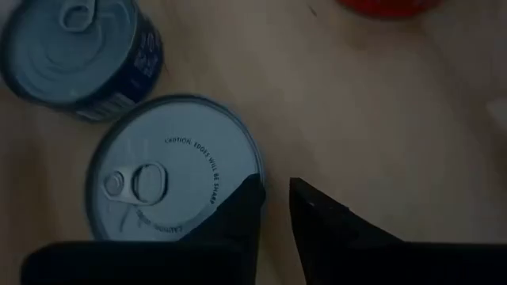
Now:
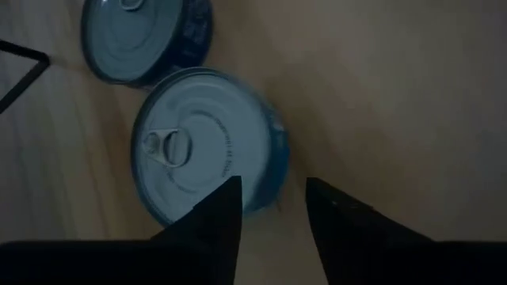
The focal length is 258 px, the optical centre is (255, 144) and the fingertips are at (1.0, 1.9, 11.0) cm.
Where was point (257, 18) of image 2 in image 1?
[209, 61]
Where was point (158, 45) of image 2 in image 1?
[102, 71]
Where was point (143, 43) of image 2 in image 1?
[84, 67]
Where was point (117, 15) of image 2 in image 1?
[55, 34]
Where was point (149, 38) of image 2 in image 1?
[91, 63]
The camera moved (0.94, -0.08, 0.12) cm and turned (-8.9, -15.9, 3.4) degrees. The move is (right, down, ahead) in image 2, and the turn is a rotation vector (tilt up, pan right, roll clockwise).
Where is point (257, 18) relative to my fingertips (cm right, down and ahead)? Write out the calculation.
Match in image 1: (209, 61)
Lens distortion: small
Corrected for the turn = (209, 61) rotated by (8.9, 15.9, -3.4) degrees = (274, 16)
Disparity in x = 274 - 257 = 17 px
Pixels from centre = 274 - 255 = 19 px
Depth = (focal length * move right - pixels from centre * move ahead) / disparity = (258 * 0.94 - 19 * 0.12) / 17 = (242.52 - 2.28) / 17 = 240.24 / 17 = 14.1 cm
Right of the camera = (x - centre x) * depth / focal length = (257 - 255) * 14.1 / 258 = 0.1 cm
Down from the camera = (y - centre y) * depth / focal length = (18 - 144) * 14.1 / 258 = -6.9 cm
Offset = (right, down, depth) - fingertips = (0.1, -6.9, 14.1) - (1.0, 1.9, 11.0) = (-0.9, -8.8, 3.1) cm
Is that point where the fingertips would close? no
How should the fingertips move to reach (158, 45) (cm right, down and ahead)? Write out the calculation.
Match in image 1: (102, 71)
Lens distortion: small
Corrected for the turn = (102, 71) rotated by (8.9, 15.9, -3.4) degrees = (177, 44)
Disparity in x = 177 - 158 = 19 px
Pixels from centre = 177 - 255 = -78 px
Depth = (focal length * move right - pixels from centre * move ahead) / disparity = (258 * 0.94 - (-78) * 0.12) / 19 = (242.52 - (-9.36)) / 19 = 251.88 / 19 = 13.3 cm
Right of the camera = (x - centre x) * depth / focal length = (158 - 255) * 13.3 / 258 = -5.0 cm
Down from the camera = (y - centre y) * depth / focal length = (45 - 144) * 13.3 / 258 = -5.1 cm
Offset = (right, down, depth) - fingertips = (-5.0, -5.1, 13.3) - (1.0, 1.9, 11.0) = (-6.0, -7.0, 2.3) cm
Is that point where the fingertips would close? no
